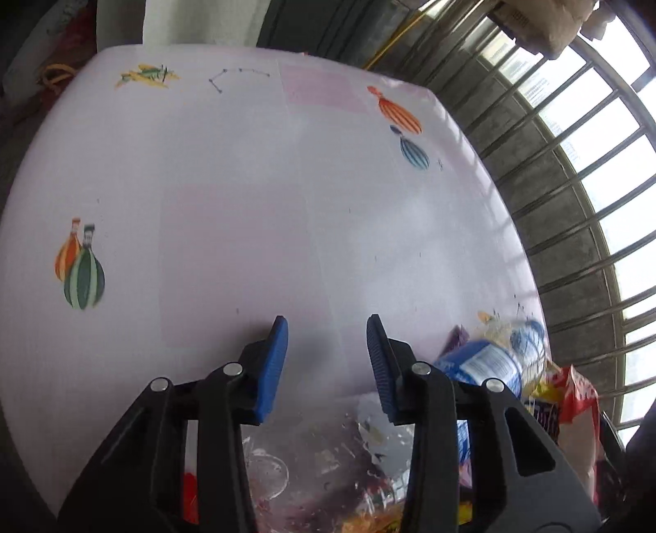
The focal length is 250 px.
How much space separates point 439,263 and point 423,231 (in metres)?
0.03

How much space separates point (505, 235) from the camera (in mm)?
258

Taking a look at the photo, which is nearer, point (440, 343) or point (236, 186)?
point (236, 186)

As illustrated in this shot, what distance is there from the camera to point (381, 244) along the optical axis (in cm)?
16.9

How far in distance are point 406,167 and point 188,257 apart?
0.645 feet

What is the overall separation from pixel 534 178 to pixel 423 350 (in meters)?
0.98

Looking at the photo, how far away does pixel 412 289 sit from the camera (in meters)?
0.17

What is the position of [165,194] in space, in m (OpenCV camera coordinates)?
(-0.095, -0.040, 0.120)

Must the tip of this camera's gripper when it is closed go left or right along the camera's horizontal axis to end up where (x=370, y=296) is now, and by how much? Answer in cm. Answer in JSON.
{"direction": "right", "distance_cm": 2.5}

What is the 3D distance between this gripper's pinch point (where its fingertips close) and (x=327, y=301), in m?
0.02

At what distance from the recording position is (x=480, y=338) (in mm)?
180

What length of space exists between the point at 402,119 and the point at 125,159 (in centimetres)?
28.4

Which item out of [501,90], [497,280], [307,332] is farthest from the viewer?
[501,90]

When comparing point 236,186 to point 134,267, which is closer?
point 134,267

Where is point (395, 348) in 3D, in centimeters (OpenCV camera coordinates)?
(2.6, 3.3, 9.1)

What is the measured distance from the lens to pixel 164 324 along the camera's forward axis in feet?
0.33

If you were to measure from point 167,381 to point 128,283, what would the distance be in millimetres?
63

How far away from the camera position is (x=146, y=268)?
103 millimetres

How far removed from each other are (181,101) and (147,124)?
0.121ft

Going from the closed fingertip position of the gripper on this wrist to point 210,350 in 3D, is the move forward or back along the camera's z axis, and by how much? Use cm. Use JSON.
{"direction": "back", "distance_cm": 2.6}

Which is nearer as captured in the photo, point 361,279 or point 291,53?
point 361,279

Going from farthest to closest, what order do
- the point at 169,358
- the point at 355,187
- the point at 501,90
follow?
the point at 501,90
the point at 355,187
the point at 169,358

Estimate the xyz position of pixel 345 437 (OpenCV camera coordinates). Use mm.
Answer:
(9, 95, 114)

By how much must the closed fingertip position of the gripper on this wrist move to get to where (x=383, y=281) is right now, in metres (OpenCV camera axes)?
(0.035, -0.023, 0.029)

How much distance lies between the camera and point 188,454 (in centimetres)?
8.1

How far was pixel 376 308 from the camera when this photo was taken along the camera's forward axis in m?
0.15

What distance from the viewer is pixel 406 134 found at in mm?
246
